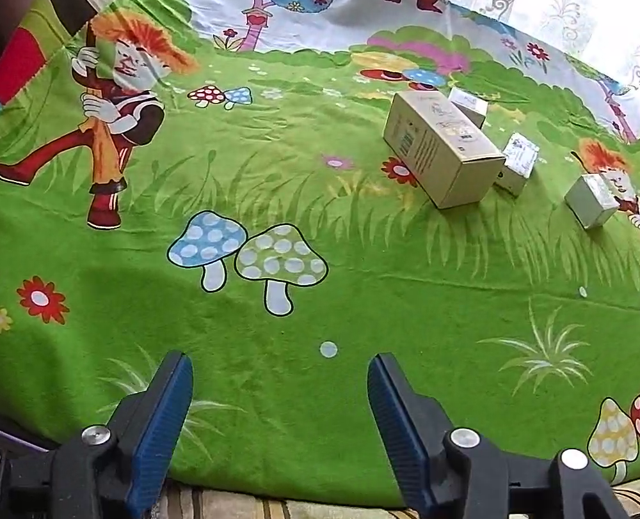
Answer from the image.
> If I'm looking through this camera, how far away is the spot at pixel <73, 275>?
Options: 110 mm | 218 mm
218 mm
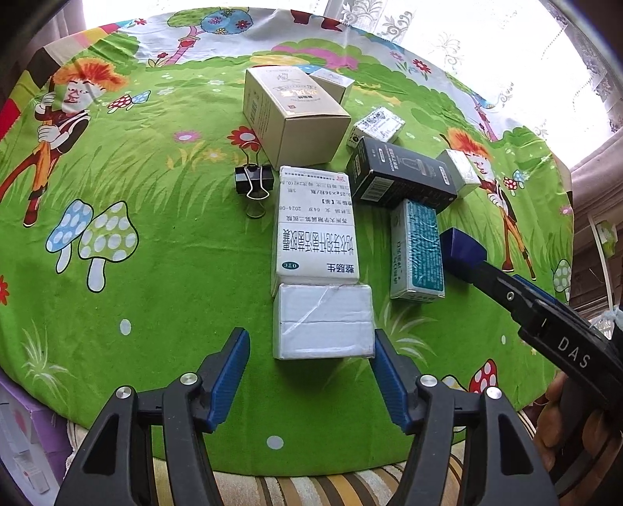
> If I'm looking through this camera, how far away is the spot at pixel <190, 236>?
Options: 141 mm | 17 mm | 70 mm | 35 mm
141 mm
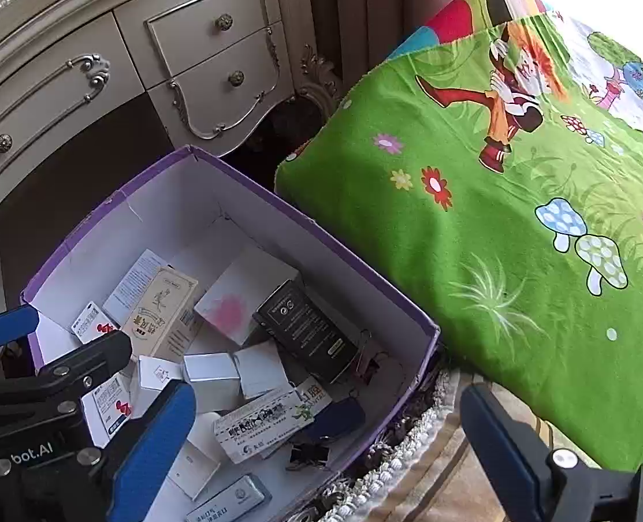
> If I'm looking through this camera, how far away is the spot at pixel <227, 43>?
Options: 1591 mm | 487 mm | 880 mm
487 mm
